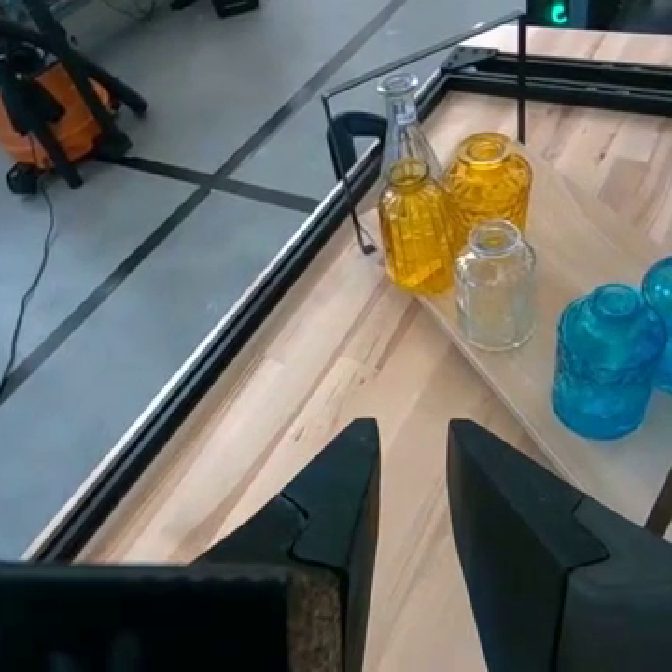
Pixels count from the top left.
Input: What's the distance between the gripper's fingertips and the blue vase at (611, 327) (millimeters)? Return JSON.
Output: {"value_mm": 276}
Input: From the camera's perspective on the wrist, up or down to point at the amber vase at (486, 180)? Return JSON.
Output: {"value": "up"}
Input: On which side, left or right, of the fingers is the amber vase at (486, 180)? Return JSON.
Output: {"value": "right"}
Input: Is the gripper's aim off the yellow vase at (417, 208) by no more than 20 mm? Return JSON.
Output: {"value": false}
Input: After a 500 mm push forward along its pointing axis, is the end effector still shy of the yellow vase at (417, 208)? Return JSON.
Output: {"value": false}
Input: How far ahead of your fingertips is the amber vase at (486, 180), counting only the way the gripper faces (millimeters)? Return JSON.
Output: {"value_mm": 397}
